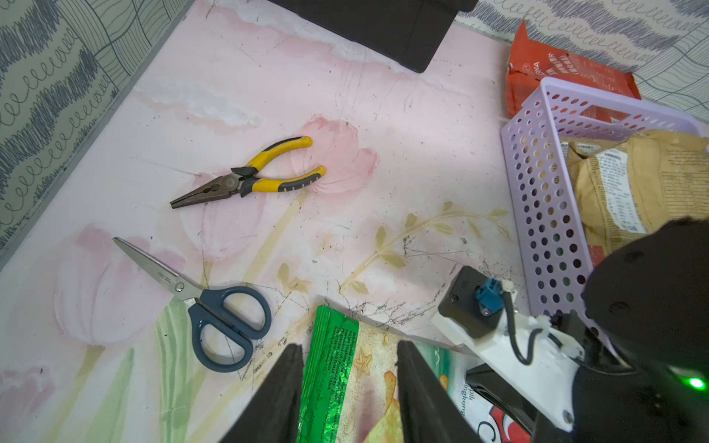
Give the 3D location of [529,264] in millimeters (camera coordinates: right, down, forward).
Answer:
(216, 55, 300)

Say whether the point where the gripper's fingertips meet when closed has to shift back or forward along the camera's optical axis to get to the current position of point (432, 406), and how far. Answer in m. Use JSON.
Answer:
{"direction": "back", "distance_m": 0.031}

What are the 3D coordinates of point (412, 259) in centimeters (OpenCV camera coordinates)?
(7.2, 4.8, 29.0)

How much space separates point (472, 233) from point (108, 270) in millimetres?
391

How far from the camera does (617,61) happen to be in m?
0.480

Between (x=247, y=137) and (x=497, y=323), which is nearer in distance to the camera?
(x=497, y=323)

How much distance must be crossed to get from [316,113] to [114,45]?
0.262m

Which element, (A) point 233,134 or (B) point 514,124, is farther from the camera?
(B) point 514,124

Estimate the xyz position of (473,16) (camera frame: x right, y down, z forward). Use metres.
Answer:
(0.228, -0.346, 0.460)

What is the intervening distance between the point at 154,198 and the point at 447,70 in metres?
0.445

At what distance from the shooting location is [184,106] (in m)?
0.302

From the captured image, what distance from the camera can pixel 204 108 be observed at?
30.5 centimetres

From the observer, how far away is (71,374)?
0.204 metres

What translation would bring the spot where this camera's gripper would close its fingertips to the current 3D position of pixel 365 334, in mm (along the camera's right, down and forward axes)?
(14, 57, 146)

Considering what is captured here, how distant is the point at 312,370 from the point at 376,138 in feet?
0.865

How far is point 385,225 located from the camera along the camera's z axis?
0.979 feet

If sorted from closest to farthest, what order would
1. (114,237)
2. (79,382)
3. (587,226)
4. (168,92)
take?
(79,382)
(114,237)
(587,226)
(168,92)

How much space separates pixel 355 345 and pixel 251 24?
42.5 centimetres

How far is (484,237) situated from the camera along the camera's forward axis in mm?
317

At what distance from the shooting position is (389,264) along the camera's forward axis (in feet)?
0.930

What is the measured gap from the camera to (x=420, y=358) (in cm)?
8.3

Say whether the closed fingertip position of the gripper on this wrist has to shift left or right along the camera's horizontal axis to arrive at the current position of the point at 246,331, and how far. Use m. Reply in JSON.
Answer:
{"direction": "left", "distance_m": 0.094}

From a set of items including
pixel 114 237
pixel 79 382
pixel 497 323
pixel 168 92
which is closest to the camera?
pixel 497 323

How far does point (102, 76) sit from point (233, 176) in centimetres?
21.9

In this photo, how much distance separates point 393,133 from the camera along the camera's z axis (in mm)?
346

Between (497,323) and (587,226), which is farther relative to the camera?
(587,226)

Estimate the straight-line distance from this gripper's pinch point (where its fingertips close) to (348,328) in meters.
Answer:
0.146
